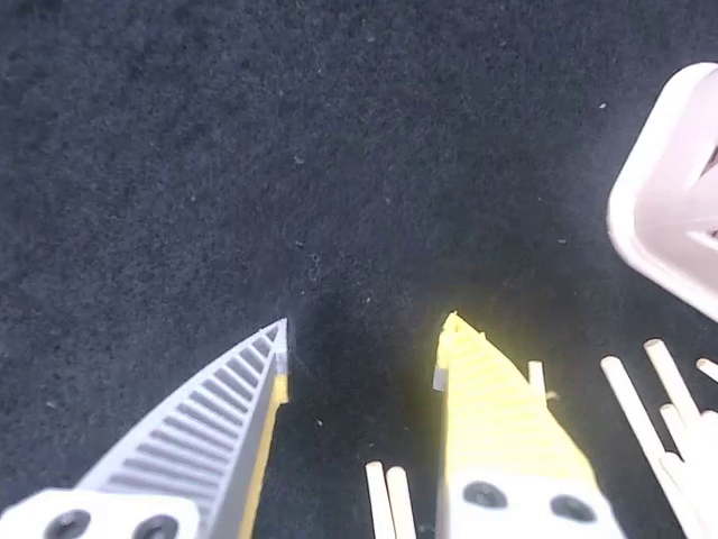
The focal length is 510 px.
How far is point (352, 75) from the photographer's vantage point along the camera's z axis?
0.479 feet

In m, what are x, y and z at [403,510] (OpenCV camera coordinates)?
(0.016, 0.070, 0.146)

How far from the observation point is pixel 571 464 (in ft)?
0.270

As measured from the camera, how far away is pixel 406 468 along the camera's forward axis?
14.6 cm

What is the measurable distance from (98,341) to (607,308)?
147 millimetres

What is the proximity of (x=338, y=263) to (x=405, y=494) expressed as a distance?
0.069 metres

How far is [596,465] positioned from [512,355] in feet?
0.143

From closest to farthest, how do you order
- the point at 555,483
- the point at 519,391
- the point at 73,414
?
the point at 555,483 → the point at 519,391 → the point at 73,414

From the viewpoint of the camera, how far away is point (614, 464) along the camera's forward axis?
0.158 meters

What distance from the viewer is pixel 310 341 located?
142 mm

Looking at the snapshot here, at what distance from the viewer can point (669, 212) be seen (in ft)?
0.474

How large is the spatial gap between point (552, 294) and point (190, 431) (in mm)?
114

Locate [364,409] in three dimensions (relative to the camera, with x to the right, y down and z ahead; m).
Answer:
(0.005, 0.041, 0.144)

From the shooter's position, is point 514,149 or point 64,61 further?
point 514,149

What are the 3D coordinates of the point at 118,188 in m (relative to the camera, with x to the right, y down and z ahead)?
(-0.059, -0.019, 0.132)

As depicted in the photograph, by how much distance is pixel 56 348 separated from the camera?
0.129 meters

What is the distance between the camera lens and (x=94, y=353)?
0.130m

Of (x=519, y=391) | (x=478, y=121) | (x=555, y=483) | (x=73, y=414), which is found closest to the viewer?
(x=555, y=483)

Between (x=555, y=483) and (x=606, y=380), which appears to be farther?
(x=606, y=380)

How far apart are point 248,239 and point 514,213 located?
0.080m

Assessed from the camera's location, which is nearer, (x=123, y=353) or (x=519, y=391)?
(x=519, y=391)

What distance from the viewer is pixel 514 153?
156mm

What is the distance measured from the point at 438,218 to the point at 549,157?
0.041 meters
